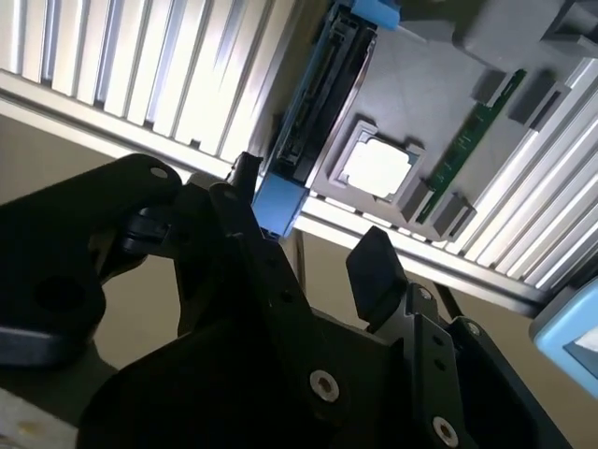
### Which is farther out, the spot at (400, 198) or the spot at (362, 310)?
the spot at (400, 198)

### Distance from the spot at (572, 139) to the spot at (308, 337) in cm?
34.1 cm

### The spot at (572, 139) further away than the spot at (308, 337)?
yes

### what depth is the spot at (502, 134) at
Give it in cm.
30.0 cm

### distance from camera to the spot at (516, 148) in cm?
31.3 cm

